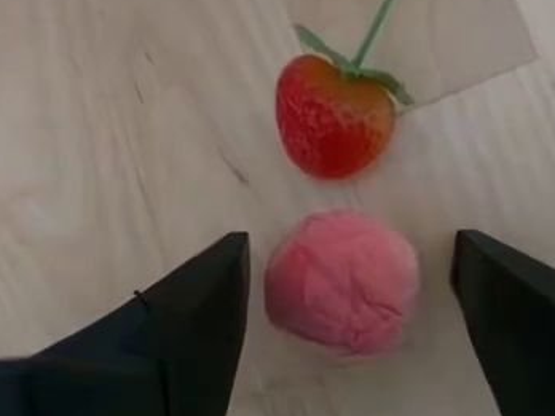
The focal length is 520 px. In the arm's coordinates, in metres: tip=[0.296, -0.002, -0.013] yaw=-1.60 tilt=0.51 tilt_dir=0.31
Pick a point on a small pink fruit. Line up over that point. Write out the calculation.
Small pink fruit: pixel (342, 282)
Where the gripper would land: (351, 250)
Gap right in the picture ≈ 0.000 m
Gap up in the picture ≈ -0.004 m
Picture right, in the arm's axes = (cos(yaw), sin(yaw)) = (cos(-1.60), sin(-1.60)) = (-0.029, -1.000)
Picture up, in the arm's axes = (-sin(yaw), cos(yaw)) = (1.000, -0.029)
Move = gap right × picture right + gap up × picture up = 0.000 × (-0.029, -1.000) + (-0.004) × (1.000, -0.029) = (-0.004, 0.000) m
New position = tip + move = (0.296, -0.002) + (-0.004, 0.000) = (0.292, -0.002) m
Length of the move = √((-0.004)² + 0.000²) = 0.004 m
Lined up before the move (within 0.02 m)? 0.004 < 0.02, so yes
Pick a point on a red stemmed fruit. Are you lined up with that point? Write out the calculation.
Red stemmed fruit: pixel (334, 115)
Where the gripper would land: (351, 250)
Gap right in the picture ≈ -0.002 m
Gap up in the picture ≈ 0.027 m
Picture right, in the arm's axes = (cos(yaw), sin(yaw)) = (cos(-1.60), sin(-1.60)) = (-0.029, -1.000)
Picture up, in the arm's axes = (-sin(yaw), cos(yaw)) = (1.000, -0.029)
Move = gap right × picture right + gap up × picture up = -0.002 × (-0.029, -1.000) + 0.027 × (1.000, -0.029) = (0.027, 0.001) m
New position = tip + move = (0.296, -0.002) + (0.027, 0.001) = (0.323, -0.001) m
Length of the move = √(0.027² + 0.001²) = 0.027 m
Lined up (within 0.02 m)? 0.027 ≥ 0.02, so no
